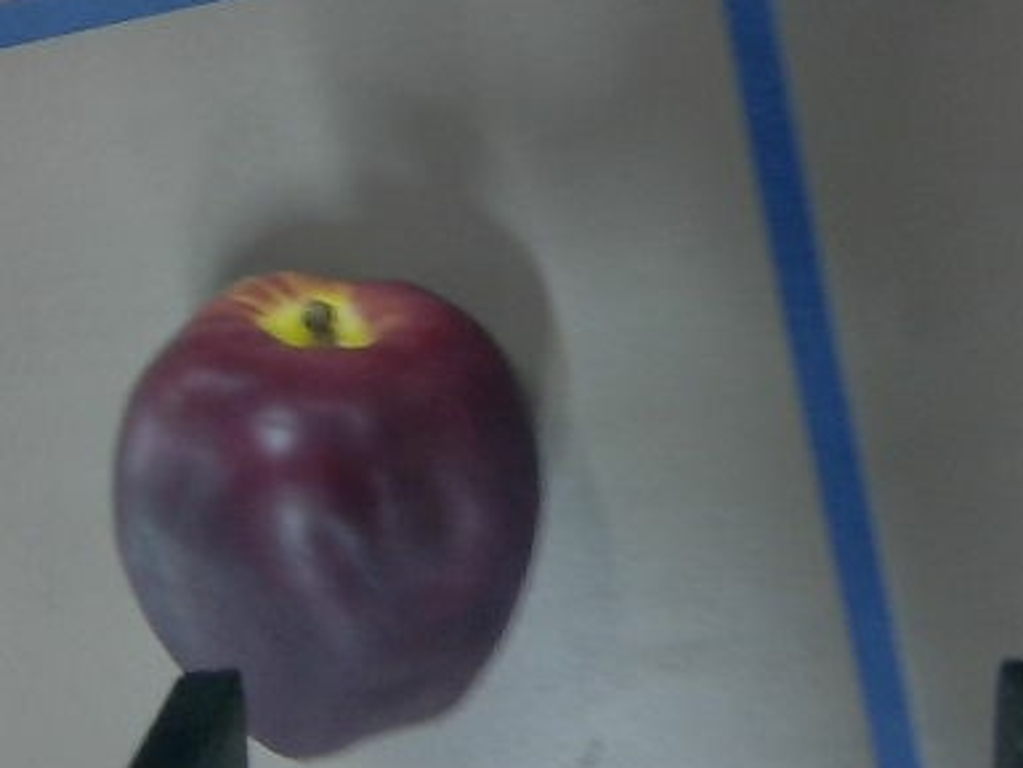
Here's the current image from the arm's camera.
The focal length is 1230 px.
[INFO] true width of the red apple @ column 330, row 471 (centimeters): 7.8
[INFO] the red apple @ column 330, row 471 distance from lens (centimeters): 20.7
